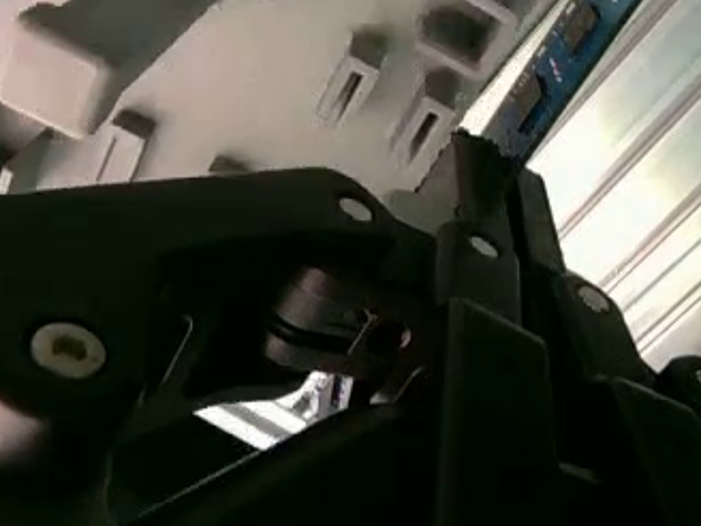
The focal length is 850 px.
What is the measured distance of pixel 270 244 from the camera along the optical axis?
0.342 feet

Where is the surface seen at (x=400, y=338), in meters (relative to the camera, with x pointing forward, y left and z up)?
(0.109, -0.007, -0.010)

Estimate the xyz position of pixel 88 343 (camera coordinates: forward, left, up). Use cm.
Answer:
(7.9, 2.3, -0.7)

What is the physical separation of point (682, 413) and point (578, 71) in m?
0.074

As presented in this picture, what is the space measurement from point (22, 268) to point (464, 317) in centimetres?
4.8

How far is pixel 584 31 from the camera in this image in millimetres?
150

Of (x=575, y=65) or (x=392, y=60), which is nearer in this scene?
(x=575, y=65)

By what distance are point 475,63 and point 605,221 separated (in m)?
0.118

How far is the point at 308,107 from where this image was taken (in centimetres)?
38.2

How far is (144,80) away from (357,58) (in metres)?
0.101

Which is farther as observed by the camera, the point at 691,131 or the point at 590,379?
the point at 691,131

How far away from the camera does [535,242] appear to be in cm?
14.5

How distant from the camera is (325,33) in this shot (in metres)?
0.363

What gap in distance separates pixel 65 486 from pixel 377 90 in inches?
12.38

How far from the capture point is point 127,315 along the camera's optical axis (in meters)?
0.083

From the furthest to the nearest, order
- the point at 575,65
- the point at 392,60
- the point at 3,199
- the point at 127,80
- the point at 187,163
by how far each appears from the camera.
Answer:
the point at 187,163 > the point at 392,60 > the point at 127,80 > the point at 575,65 > the point at 3,199

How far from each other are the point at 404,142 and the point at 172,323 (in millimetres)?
271

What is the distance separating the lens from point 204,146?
1.301 feet

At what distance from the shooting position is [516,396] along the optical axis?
0.090 metres

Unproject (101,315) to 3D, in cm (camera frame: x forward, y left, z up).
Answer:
(8.2, 2.3, -0.5)

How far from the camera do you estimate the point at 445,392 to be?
0.087 metres

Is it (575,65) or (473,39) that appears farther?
(473,39)

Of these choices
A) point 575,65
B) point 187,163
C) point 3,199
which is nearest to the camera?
point 3,199
